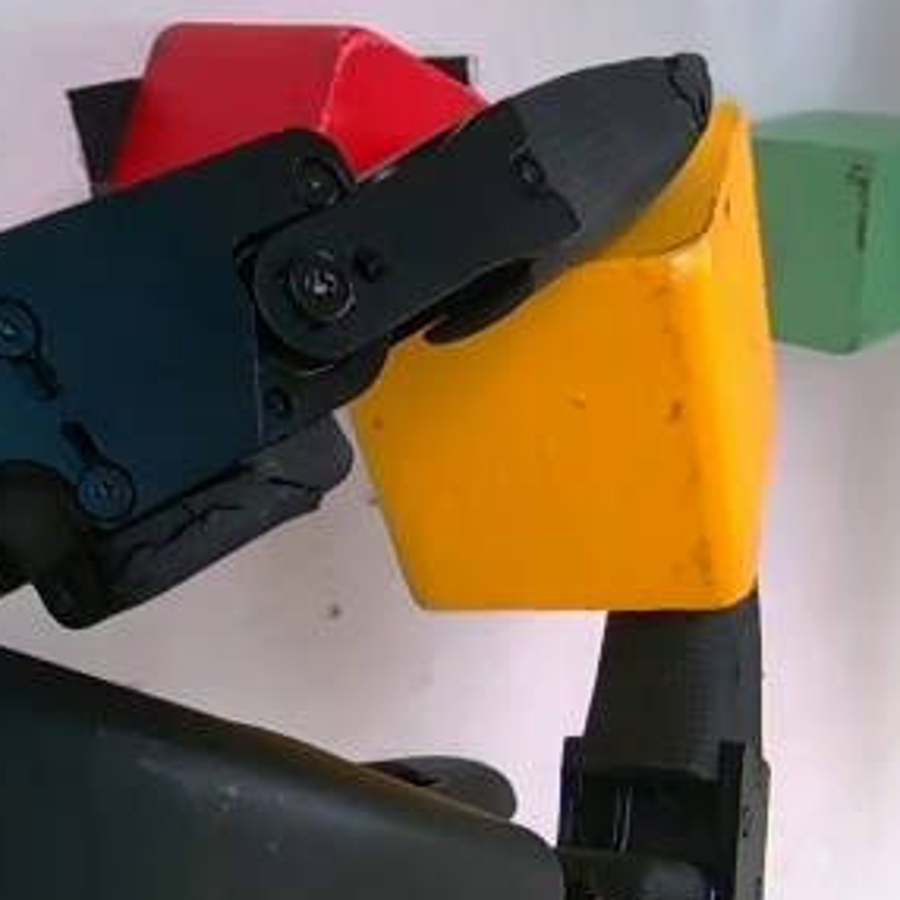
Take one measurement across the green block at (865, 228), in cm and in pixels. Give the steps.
True size ≈ 5.9 cm
Edge pixels: (865, 114), (865, 347)
Apparent size = 347 - 114 = 233 px
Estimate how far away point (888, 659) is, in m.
0.464
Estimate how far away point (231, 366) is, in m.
0.088
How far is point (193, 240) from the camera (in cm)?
8.7
